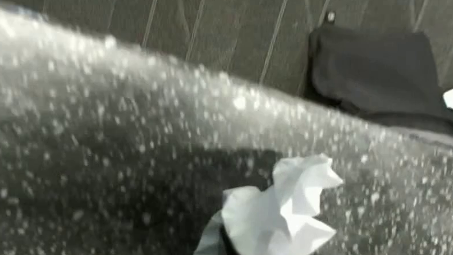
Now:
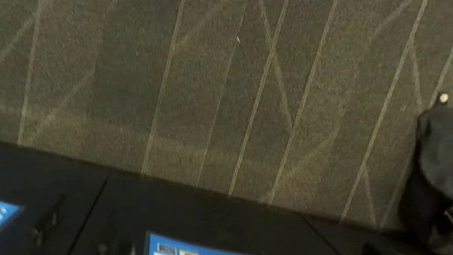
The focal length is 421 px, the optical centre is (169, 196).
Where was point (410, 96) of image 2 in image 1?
[301, 13]
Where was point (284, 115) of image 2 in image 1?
[181, 25]
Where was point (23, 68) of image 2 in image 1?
out of view
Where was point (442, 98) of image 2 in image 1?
[330, 17]
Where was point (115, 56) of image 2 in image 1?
out of view
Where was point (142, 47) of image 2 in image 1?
out of view
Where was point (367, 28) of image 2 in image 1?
out of view
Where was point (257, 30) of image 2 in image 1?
out of view
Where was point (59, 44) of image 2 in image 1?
out of view
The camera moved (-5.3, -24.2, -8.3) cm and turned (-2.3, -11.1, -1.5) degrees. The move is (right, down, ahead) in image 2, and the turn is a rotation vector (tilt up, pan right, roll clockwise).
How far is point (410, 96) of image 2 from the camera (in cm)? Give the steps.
Same point in image 1: (301, 13)
Lens distortion: small
Corrected for the turn = (301, 13) rotated by (2.3, 11.1, 1.5) degrees = (407, -20)
Parallax in y = -20 − 96 = -116 px
Pixels from centre = -20 − 196 = -216 px
Depth = (focal length × move down − pixels from centre × move ahead) / parallax = (421 × (-24.2) − (-216) × (-8.3)) / (-116) = (-10188.2 − 1792.8) / (-116) = -11981 / (-116) = 103.3 cm
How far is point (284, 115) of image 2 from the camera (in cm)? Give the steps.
Same point in image 1: (181, 25)
Lens distortion: small
Corrected for the turn = (181, 25) rotated by (2.3, 11.1, 1.5) degrees = (270, 2)
Parallax in y = 2 − 115 = -113 px
Pixels from centre = 2 − 196 = -194 px
Depth = (focal length × move down − pixels from centre × move ahead) / parallax = (421 × (-24.2) − (-194) × (-8.3)) / (-113) = (-10188.2 − 1610.2) / (-113) = -11798.4 / (-113) = 104.4 cm
